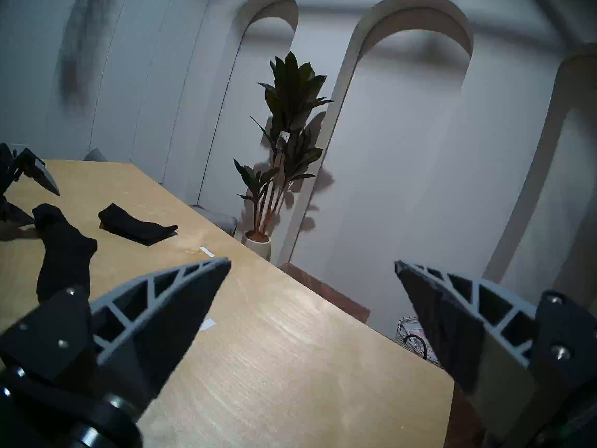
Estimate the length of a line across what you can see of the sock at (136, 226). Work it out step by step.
True span ≈ 15.1 cm
Edges: (98, 213), (167, 237)
Span in the image = sqrt((167 - 98)^2 + (237 - 213)^2) = 73 px
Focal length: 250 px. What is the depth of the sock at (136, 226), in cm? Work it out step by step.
Depth = focal length * true span / span in the image = 250 * 15.1 / 73 = 51.7 cm
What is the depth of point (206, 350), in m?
0.313
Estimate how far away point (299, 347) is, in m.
0.372
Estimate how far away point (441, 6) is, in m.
1.504
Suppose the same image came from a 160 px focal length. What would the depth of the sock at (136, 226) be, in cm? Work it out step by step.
Depth = focal length * true span / span in the image = 160 * 15.1 / 73 = 33.1 cm
